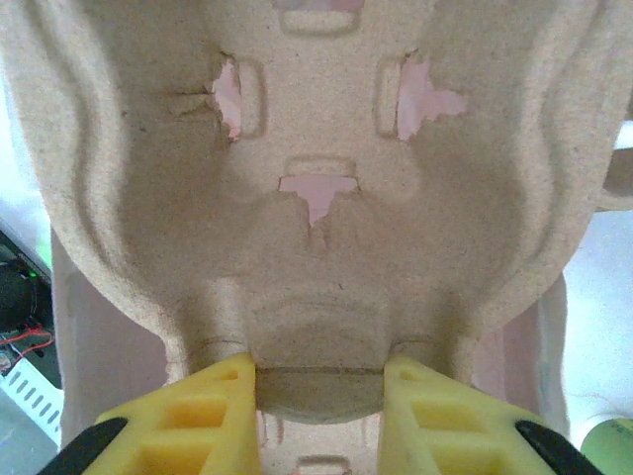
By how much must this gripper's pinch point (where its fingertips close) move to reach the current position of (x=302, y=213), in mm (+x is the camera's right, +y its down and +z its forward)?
(-5, -40, 9)

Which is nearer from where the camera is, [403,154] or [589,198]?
[589,198]

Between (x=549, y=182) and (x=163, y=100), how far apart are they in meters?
0.077

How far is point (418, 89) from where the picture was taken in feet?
0.342

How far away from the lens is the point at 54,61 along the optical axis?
0.208 feet

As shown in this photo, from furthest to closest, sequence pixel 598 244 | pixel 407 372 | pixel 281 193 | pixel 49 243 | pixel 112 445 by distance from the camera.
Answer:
pixel 49 243, pixel 598 244, pixel 281 193, pixel 407 372, pixel 112 445

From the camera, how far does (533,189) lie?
71mm

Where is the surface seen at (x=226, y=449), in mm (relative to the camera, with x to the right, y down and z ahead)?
(-13, 31, 56)

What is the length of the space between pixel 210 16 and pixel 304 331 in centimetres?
7.8

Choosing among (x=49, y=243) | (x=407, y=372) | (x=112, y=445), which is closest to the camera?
(x=112, y=445)

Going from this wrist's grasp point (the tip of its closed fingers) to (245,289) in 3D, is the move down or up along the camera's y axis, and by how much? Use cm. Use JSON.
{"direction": "up", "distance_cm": 2.2}

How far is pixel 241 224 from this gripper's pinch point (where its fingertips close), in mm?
43

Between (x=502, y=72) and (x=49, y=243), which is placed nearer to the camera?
(x=502, y=72)

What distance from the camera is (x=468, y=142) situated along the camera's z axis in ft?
0.276

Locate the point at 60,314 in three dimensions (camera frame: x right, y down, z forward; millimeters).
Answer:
(-246, 74, 373)

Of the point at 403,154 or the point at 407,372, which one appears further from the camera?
the point at 403,154

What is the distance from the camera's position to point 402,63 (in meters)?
0.105

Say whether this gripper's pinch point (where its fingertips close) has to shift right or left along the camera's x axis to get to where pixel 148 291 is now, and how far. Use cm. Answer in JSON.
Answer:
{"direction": "left", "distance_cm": 3.6}

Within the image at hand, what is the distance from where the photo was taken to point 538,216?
7.3cm

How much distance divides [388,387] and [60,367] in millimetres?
408

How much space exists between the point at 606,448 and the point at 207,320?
34.9cm

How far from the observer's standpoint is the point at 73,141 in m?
0.068

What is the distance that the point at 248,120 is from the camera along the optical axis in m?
0.105

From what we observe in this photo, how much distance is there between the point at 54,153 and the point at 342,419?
0.079m

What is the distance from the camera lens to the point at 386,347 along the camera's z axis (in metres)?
0.084

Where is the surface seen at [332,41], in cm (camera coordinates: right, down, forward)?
(0.5, -5.3, 10.3)

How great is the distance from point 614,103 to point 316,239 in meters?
0.062
